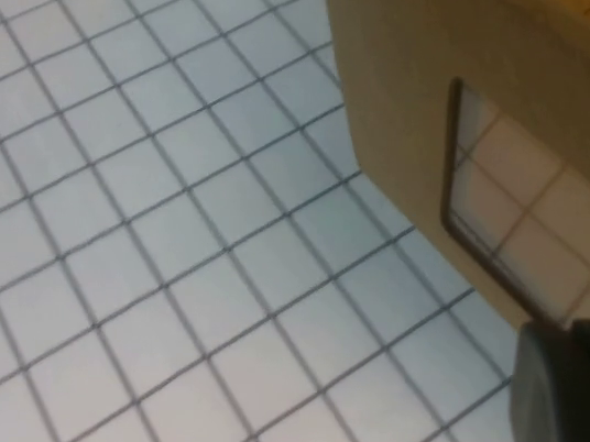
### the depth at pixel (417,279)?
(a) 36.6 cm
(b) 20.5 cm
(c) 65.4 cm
(a)

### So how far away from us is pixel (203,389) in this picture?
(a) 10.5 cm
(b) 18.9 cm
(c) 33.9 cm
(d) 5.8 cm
(c)

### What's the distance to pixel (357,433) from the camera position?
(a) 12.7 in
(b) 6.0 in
(a)

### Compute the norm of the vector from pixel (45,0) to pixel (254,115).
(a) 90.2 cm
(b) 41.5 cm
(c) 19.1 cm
(c)

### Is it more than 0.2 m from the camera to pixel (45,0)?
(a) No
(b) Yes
(b)

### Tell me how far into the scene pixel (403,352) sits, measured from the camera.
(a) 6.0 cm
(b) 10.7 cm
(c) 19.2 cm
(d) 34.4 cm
(d)

